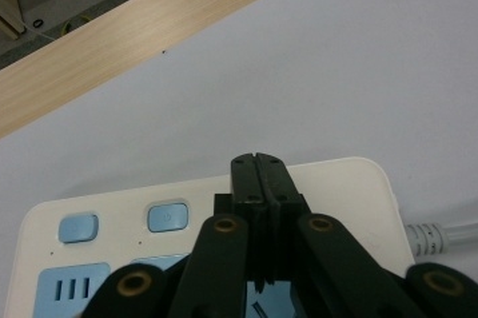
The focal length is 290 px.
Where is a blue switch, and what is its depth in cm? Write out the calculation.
Pixel: (80, 225)
Endpoints: (78, 215), (78, 241)
Span in pixels = 241 - 215 = 26 px
True span ~ 1.1 cm
Depth = focal length * true span / span in pixels = 290 * 1.1 / 26 = 12.3 cm
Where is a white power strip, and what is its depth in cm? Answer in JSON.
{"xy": [343, 186], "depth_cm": 11.6}
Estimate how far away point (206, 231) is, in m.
0.07
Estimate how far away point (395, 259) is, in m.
0.10
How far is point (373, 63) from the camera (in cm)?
17.0
